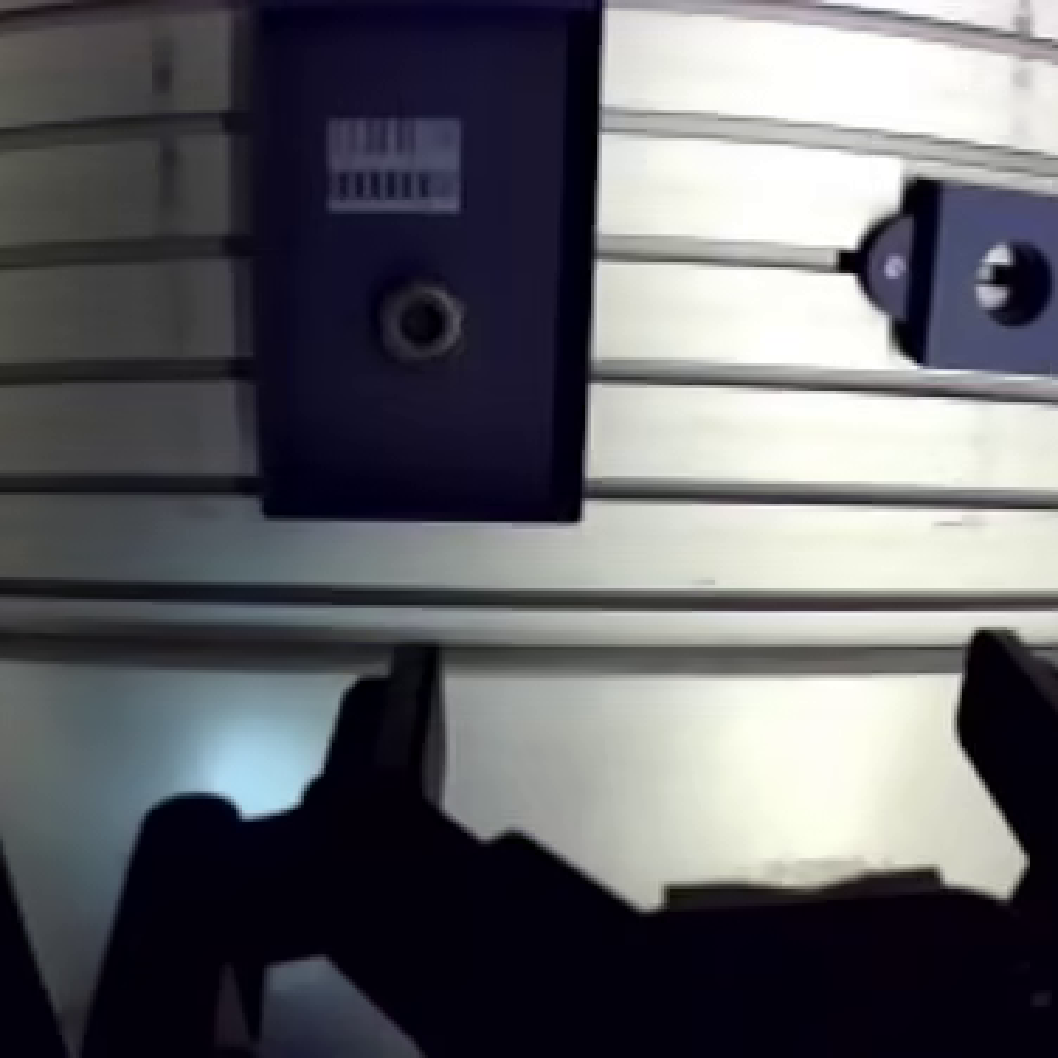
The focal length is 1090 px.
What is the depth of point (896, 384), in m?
0.44
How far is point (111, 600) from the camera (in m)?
0.46
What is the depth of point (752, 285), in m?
0.42
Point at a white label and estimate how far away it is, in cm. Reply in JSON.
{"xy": [389, 153], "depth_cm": 39.0}
